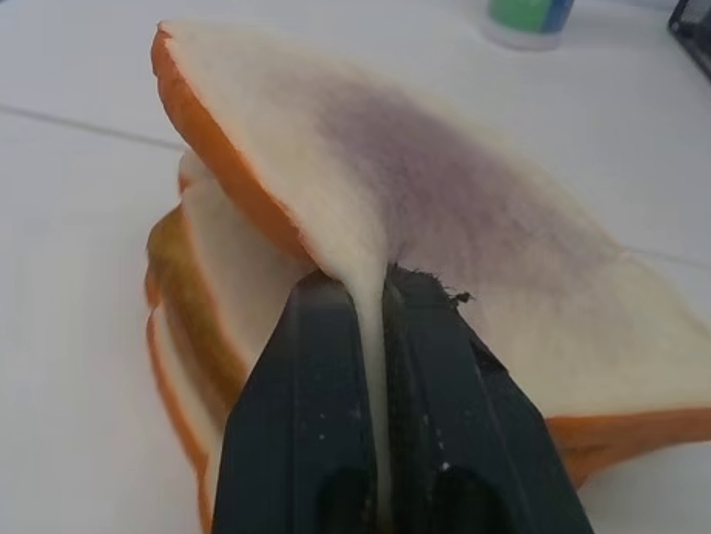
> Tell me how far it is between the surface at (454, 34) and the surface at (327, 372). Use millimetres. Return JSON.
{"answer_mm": 434}
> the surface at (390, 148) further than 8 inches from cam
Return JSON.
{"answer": false}
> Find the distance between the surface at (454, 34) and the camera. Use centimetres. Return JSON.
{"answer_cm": 45.4}
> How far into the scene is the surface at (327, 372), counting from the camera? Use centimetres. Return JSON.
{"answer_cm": 6.9}
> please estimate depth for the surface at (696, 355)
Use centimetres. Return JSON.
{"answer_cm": 14.1}
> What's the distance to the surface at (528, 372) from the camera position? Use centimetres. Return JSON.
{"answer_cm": 11.4}
